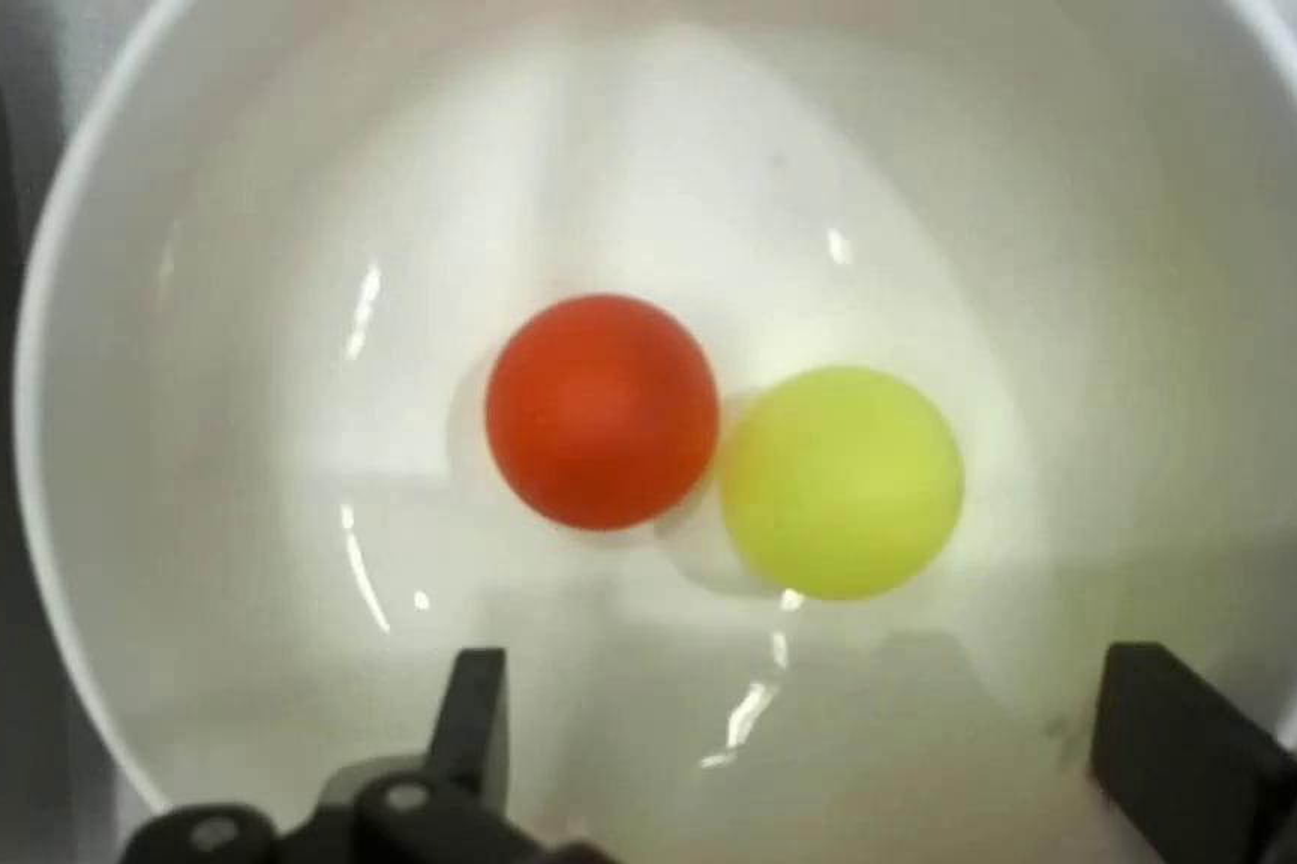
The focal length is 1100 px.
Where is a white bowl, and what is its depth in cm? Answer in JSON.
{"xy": [1011, 200], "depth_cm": 18.2}
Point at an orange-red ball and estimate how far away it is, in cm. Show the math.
Location: (605, 410)
Endpoints: (602, 296), (602, 530)
Span in pixels = 530 - 296 = 234 px
Actual span: about 3.9 cm
Depth = focal length * actual span / span in pixels = 1100 * 3.9 / 234 = 18.3 cm
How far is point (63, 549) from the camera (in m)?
0.151
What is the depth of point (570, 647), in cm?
21.5
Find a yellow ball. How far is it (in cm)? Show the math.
Location: (838, 455)
Endpoints: (720, 483), (963, 483)
Span in pixels = 963 - 720 = 243 px
Actual span: about 4.1 cm
Depth = focal length * actual span / span in pixels = 1100 * 4.1 / 243 = 18.6 cm
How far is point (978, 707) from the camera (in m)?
0.200
